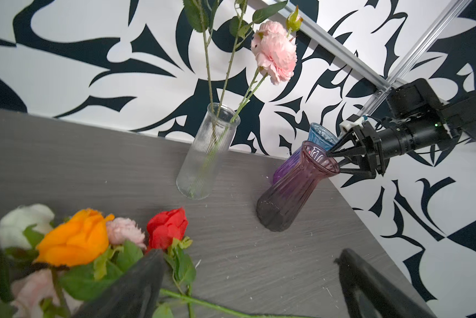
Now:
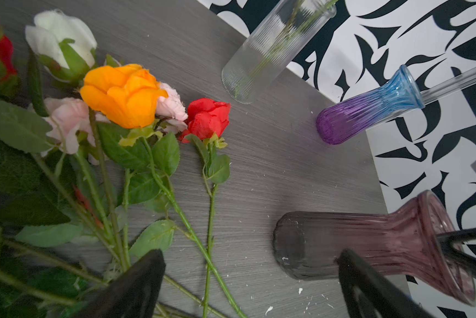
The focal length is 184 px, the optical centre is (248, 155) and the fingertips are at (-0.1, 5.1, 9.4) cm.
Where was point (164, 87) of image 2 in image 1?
[118, 220]
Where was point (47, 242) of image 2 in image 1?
out of view
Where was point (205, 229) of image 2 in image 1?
out of view
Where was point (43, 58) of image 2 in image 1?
[8, 249]
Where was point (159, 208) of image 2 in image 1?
out of view
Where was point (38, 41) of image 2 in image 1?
[2, 237]
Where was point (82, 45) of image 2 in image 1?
[43, 223]
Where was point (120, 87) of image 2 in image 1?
[77, 233]
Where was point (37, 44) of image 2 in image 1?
[0, 240]
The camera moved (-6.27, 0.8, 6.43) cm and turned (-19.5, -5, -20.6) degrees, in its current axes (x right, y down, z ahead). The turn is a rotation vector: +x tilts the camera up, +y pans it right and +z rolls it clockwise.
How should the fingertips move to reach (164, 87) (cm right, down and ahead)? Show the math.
Match in image 1: (118, 220)
Lens distortion: small, but non-square pixels can throw off triangulation
Depth ≈ 22.6 cm
Right of the camera ≈ -10.4 cm
Down from the camera ≈ -7.8 cm
Offset = (right, down, depth) − fingertips = (-10.4, -7.8, 22.6) − (-0.1, 5.1, 9.4) = (-10.3, -12.9, 13.2) cm
Between the fingers? no
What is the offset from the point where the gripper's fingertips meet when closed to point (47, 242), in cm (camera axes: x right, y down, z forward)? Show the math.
Match in image 1: out of view, so can't triangulate
Depth ≈ 16.0 cm
Right of the camera ≈ -17.6 cm
Down from the camera ≈ 7.1 cm
Offset = (right, down, depth) − fingertips = (-17.6, 7.1, 16.0) − (-0.1, 5.1, 9.4) = (-17.5, 2.0, 6.6) cm
Between the fingers? no
